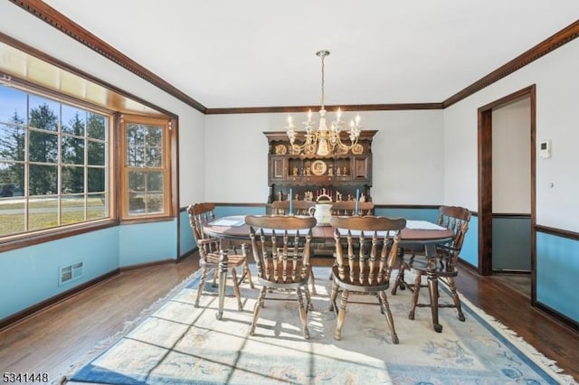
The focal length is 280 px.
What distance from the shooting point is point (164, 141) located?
4.12 m

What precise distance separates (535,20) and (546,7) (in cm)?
19

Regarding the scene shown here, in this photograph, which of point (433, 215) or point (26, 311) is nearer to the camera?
point (26, 311)

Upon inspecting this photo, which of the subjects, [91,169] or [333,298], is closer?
[333,298]

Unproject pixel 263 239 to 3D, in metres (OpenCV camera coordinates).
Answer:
(-0.20, 0.37, 2.18)

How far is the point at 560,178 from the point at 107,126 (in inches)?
196

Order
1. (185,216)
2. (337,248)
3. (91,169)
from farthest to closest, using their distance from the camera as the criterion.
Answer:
(185,216) → (91,169) → (337,248)

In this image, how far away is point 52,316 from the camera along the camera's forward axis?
2.49m

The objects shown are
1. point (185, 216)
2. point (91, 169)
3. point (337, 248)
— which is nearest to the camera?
point (337, 248)

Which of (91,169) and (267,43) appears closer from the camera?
(267,43)

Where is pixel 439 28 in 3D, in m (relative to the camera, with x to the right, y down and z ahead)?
(1.26, -1.38, 2.38)

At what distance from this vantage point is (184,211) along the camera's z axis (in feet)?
14.4

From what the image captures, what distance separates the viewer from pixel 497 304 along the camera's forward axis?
281 centimetres

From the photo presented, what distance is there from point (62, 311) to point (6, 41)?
2231mm

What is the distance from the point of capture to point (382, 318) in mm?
2467

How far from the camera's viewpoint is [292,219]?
80.0 inches

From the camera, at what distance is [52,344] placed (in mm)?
2064

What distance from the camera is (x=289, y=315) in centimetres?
250

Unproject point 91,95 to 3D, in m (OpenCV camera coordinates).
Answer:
(-2.10, -1.04, 3.01)

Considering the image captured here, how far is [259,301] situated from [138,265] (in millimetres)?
2409

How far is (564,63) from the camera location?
2.45 meters

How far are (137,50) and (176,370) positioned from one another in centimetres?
284

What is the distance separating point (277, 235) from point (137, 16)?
81.5 inches
